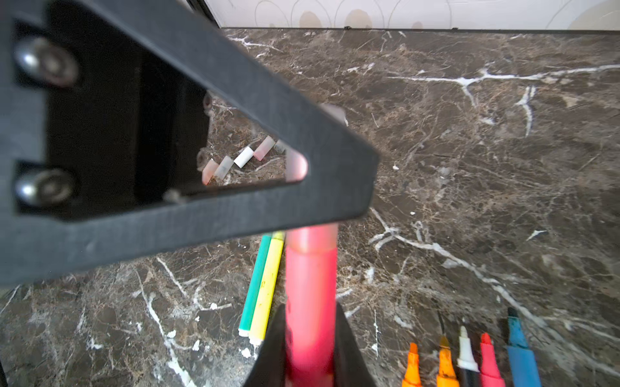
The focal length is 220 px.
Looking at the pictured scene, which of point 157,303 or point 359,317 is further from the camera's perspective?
point 157,303

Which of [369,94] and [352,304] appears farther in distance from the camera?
[369,94]

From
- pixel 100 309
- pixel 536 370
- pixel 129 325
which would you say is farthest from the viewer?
pixel 100 309

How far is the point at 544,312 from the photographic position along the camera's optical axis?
0.174m

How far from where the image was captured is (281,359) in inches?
2.63

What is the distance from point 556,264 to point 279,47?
1.666 feet

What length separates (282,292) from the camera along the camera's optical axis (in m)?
0.241

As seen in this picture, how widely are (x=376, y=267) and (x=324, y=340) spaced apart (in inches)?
6.82

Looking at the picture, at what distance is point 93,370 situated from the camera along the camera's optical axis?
0.265 m

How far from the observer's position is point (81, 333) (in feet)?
0.963

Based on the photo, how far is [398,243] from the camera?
0.227 metres

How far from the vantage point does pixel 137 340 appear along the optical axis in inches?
10.43

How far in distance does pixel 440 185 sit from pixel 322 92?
0.733 ft

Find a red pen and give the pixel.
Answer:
[310, 285]

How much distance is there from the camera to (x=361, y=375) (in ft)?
0.194

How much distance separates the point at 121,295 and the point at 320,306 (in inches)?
14.47

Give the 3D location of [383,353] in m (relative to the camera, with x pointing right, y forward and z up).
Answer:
(0.066, 0.192, -0.134)

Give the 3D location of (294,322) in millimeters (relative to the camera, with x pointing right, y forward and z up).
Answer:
(-4, 66, -37)
